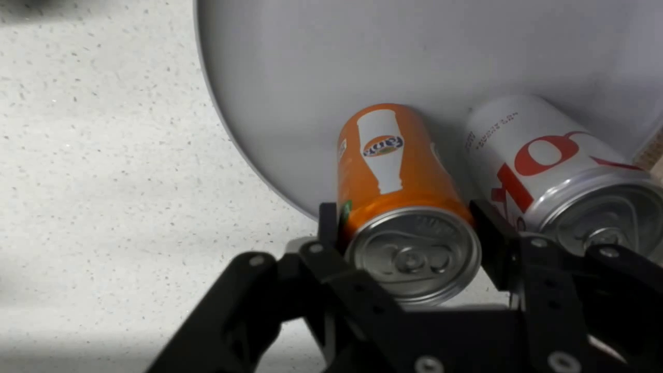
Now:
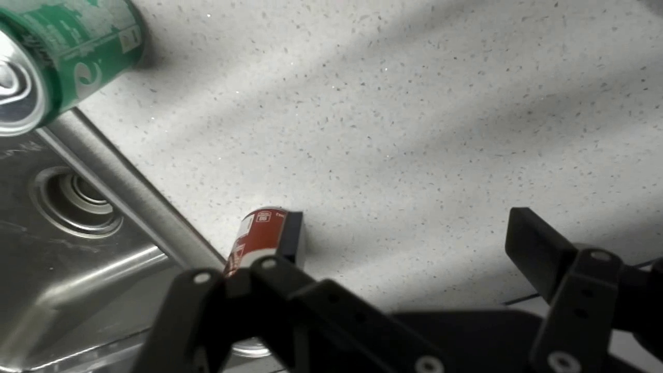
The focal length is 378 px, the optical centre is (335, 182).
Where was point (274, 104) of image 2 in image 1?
out of view
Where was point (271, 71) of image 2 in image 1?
out of view
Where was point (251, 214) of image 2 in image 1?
out of view
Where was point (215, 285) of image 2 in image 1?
on the gripper
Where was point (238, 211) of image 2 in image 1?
out of view
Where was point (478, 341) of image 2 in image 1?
on the gripper
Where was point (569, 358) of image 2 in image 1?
on the gripper
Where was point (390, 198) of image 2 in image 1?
[39, 252]
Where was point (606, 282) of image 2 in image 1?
on the gripper
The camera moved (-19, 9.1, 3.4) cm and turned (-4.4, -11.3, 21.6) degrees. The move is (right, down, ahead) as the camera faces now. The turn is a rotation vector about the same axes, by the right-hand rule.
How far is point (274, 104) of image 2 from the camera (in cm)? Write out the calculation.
In image 1: out of view, so can't triangulate
Depth ~ 27.3 cm
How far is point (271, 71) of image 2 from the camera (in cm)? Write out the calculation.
In image 1: out of view, so can't triangulate
Depth ~ 26.0 cm
